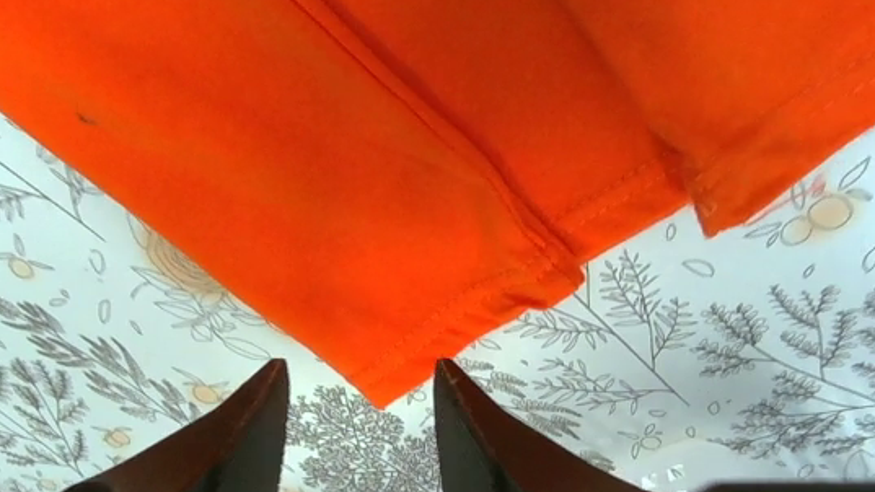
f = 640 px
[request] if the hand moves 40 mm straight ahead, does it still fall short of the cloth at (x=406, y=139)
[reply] Yes
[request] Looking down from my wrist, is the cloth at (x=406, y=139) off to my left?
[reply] No
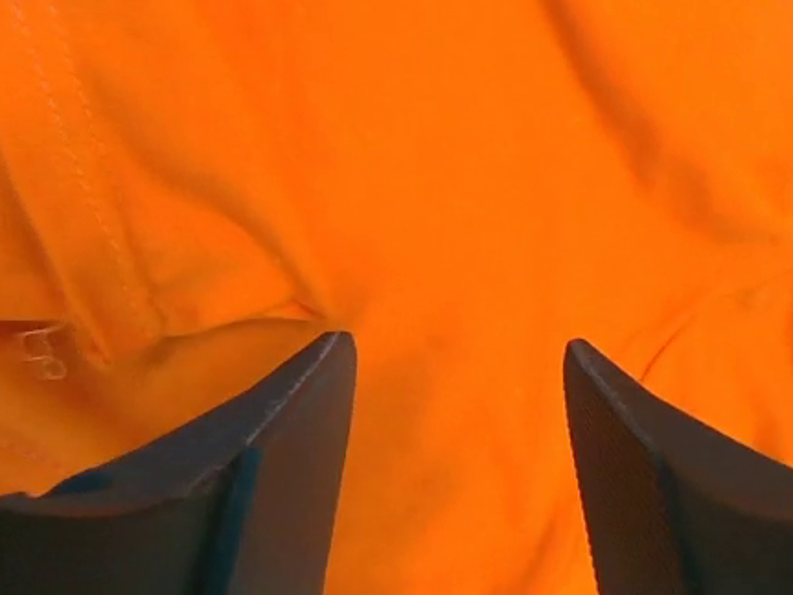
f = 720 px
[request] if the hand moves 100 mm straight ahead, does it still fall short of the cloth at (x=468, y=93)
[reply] No
